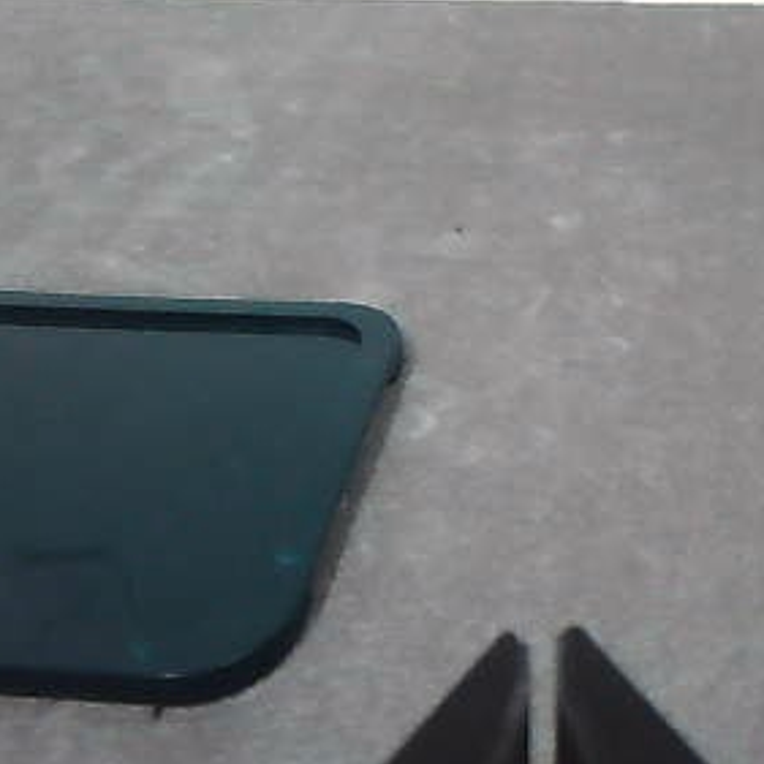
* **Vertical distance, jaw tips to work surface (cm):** 11.5
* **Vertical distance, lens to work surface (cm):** 20.8
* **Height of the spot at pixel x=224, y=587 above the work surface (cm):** 0.0
